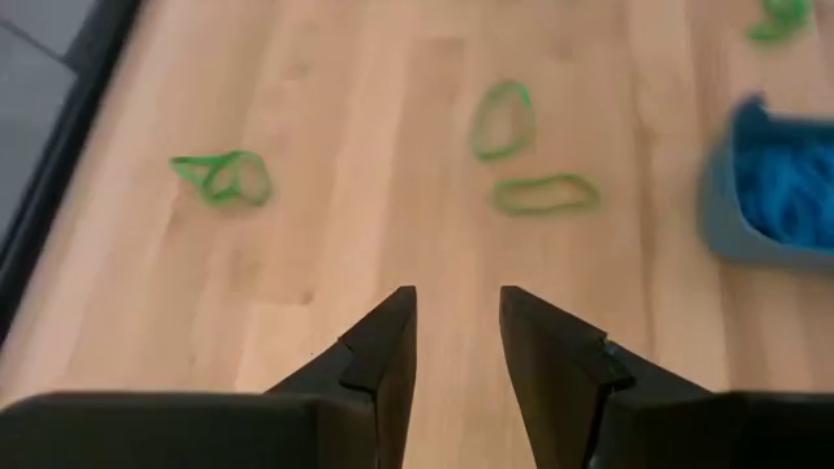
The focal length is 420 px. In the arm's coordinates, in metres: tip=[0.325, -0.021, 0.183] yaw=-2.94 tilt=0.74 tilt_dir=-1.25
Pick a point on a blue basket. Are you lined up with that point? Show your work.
Blue basket: at (760, 129)
Where the gripper would land if it went straight down: (467, 371)
Error right in the picture ≈ 0.201 m
Error up in the picture ≈ 0.149 m
Picture right, in the arm's axes = (cos(yaw), sin(yaw)) = (cos(-2.94), sin(-2.94)) = (-0.980, -0.200)
Picture up, in the arm's axes = (-sin(yaw), cos(yaw)) = (0.200, -0.980)
Move = error right × picture right + error up × picture up = 0.201 × (-0.980, -0.200) + 0.149 × (0.200, -0.980) = (-0.167, -0.186) m
Goal = tip + move = (0.325, -0.021) + (-0.167, -0.186) = (0.158, -0.207) m
Distance to move = √((-0.167)² + (-0.186)²) = 0.250 m
Lined up (within 0.02 m)? 0.250 ≥ 0.02, so no
